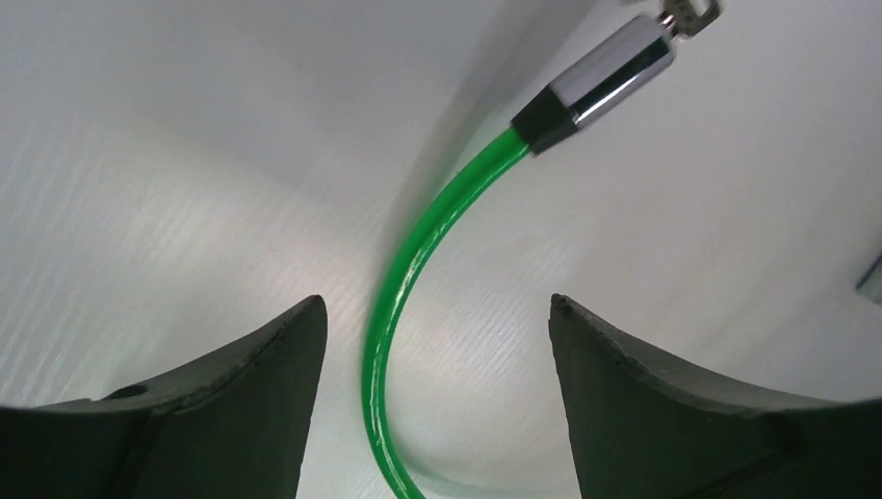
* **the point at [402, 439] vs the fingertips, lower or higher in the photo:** lower
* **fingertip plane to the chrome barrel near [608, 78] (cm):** 6.2
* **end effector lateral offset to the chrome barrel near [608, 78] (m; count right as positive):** +0.059
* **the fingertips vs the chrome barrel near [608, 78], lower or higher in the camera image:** lower
